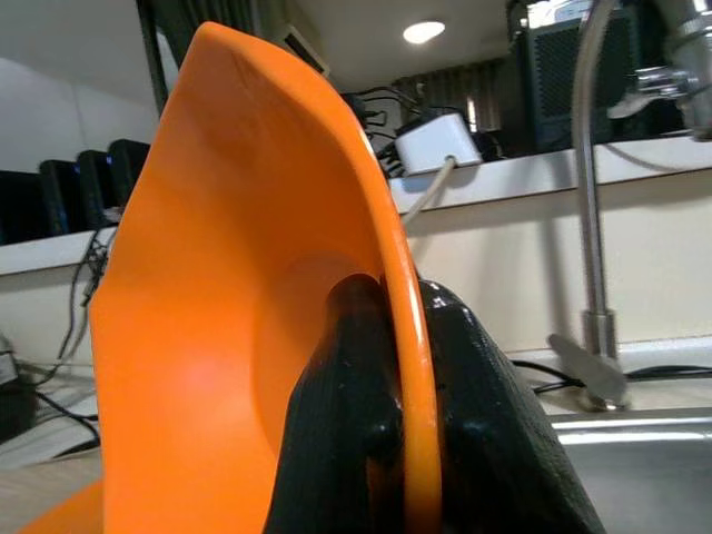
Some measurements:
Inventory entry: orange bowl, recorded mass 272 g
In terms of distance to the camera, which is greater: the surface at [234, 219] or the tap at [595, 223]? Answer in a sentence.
I'd go with the tap at [595, 223].
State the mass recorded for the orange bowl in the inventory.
272 g
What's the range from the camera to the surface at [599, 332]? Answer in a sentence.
I'd estimate 396 millimetres.
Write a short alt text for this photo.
Black gripper fingers pinch the rim of a glossy orange bowl-like object beside a metal sink and tap.
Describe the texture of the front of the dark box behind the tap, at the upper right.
It has a mesh-like front covered in a fine grid of small holes.
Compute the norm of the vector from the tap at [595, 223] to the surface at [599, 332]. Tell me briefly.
Somewhere around 97 millimetres.
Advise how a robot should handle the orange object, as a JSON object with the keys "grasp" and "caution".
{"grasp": "pinch the rim with one finger on each side of the wall", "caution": "hold it firmly so the smooth surface does not slip or rotate"}
